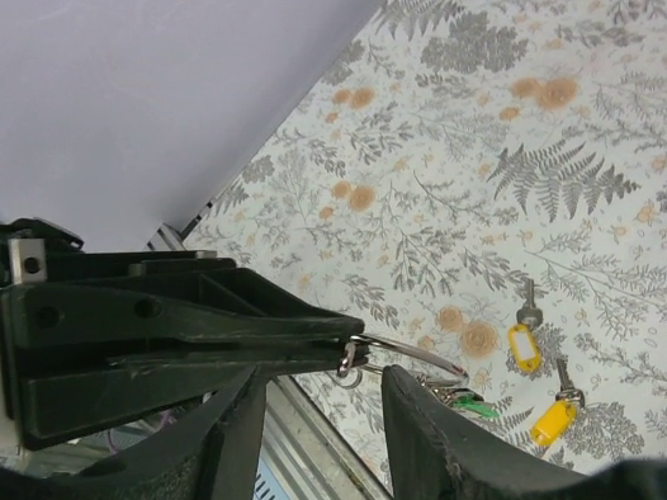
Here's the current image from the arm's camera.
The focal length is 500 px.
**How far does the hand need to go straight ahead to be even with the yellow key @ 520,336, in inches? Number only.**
8.6

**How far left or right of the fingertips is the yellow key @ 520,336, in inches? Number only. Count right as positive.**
7.7

